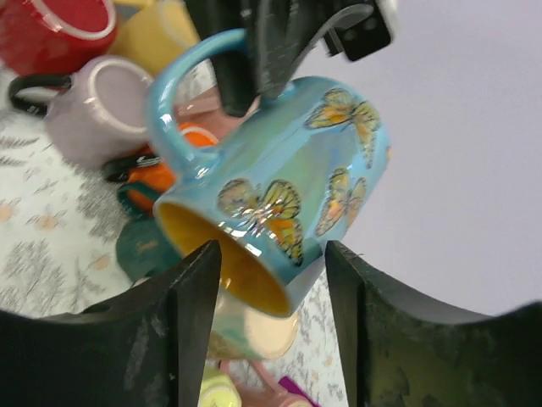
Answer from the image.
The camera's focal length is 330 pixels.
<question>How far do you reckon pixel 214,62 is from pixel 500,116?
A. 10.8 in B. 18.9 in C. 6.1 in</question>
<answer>B.</answer>
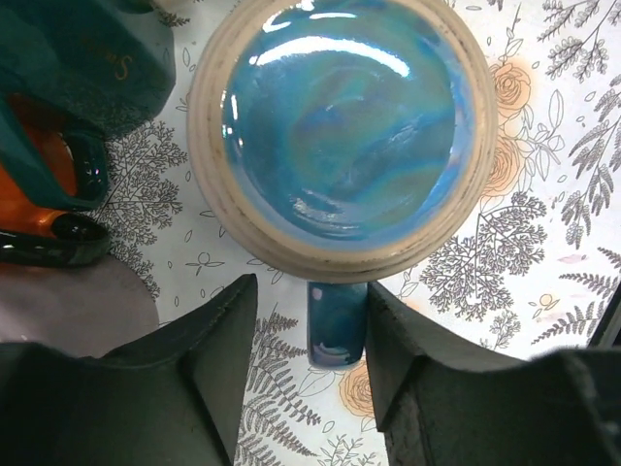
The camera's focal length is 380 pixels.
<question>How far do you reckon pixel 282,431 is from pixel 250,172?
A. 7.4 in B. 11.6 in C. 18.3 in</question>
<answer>A.</answer>
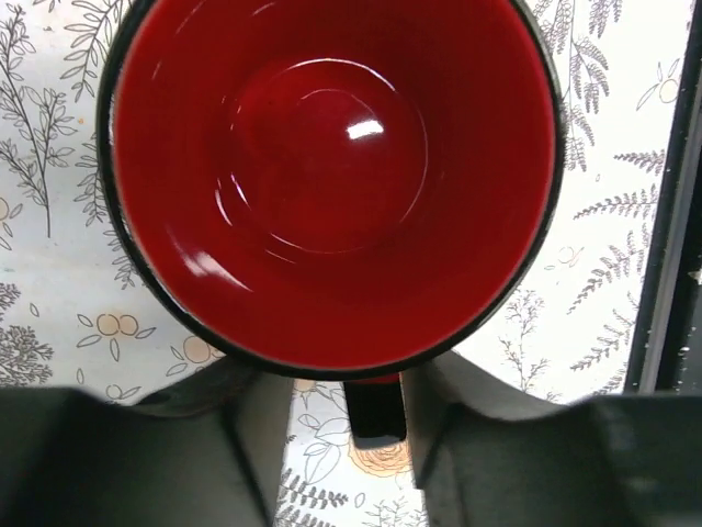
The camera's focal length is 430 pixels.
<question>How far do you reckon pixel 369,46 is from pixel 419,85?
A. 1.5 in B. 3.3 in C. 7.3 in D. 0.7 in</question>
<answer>D.</answer>
